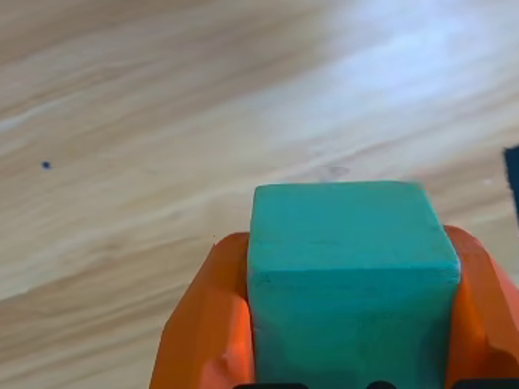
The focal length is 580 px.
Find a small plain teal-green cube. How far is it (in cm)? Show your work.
Location: (353, 261)
Edge pixels: (249, 293), (456, 287)
Size in pixels = √((456 - 249)² + (293 - 287)²) = 207 px
Real size ≈ 3.9 cm
Depth = focal length × real size / size in pixels = 580 × 3.9 / 207 = 10.9 cm
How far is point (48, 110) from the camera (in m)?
0.234
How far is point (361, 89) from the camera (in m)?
0.238
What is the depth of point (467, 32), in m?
0.229
